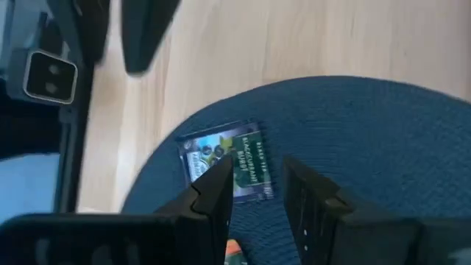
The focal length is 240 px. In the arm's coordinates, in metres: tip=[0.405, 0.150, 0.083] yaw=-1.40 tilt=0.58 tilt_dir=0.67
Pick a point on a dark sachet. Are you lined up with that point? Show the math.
Dark sachet: at (252, 163)
Spot straight below the gripper: (281, 169)
Error right in the picture ≈ -0.023 m
Error up in the picture ≈ 0.005 m
Picture right, in the arm's axes = (cos(yaw), sin(yaw)) = (cos(-1.40), sin(-1.40)) = (0.170, -0.985)
Picture up, in the arm's axes = (-sin(yaw), cos(yaw)) = (0.985, 0.170)
Move = error right × picture right + error up × picture up = -0.023 × (0.170, -0.985) + 0.005 × (0.985, 0.170) = (0.001, 0.024) m
Goal = tip + move = (0.405, 0.150) + (0.001, 0.024) = (0.406, 0.174) m
Distance to move = √(0.001² + 0.024²) = 0.024 m
Lined up (within 0.02 m)? 0.024 ≥ 0.02, so no
